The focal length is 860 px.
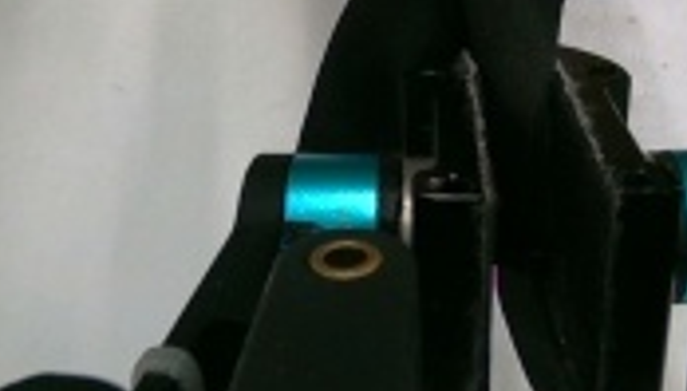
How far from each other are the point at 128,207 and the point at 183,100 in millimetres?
35

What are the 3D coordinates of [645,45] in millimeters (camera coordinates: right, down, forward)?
(102, -50, 279)

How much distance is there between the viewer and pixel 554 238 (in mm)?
90

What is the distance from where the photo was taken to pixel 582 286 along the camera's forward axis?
0.09 meters

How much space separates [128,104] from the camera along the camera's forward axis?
23.2cm

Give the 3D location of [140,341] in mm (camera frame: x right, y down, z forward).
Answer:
(-45, 32, 202)

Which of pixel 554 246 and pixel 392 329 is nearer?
pixel 392 329

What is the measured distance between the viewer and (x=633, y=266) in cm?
7.8

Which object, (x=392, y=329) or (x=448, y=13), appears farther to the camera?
(x=448, y=13)

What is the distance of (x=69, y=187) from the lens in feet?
0.71

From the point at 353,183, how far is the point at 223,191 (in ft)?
0.47

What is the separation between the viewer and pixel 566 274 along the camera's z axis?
0.290 feet

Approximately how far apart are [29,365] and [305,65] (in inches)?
4.20

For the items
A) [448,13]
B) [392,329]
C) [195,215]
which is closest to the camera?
[392,329]

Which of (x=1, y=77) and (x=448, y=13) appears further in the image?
(x=1, y=77)

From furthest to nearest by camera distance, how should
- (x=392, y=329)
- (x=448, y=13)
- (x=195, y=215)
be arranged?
(x=195, y=215) → (x=448, y=13) → (x=392, y=329)

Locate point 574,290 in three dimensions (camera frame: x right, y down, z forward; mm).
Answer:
(24, 9, 87)

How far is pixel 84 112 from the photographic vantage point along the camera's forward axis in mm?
228

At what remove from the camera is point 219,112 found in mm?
236

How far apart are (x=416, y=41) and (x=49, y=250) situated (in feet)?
0.47

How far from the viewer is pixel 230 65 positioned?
0.24 m
